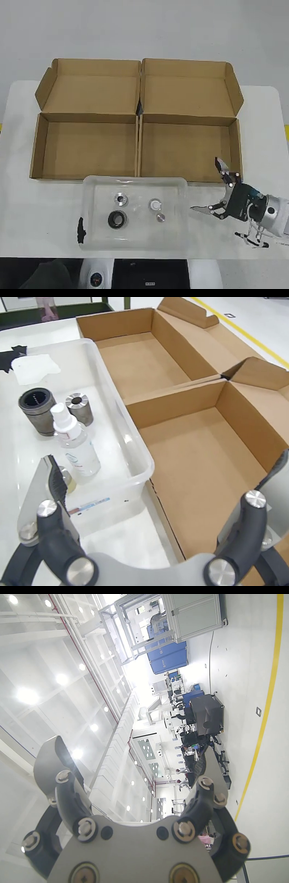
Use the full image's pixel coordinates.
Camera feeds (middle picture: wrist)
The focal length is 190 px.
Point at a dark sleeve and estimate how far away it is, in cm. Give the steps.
Location: (34, 412)
Edges: (29, 420), (56, 401)
Size in pixels = sqrt((56 - 29)**2 + (420 - 401)**2) = 33 px
Real size ~ 5.2 cm
Depth = focal length * real size / size in pixels = 190 * 5.2 / 33 = 29.9 cm
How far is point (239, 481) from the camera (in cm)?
32.1
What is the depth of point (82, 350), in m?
0.358
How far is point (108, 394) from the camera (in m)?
0.319
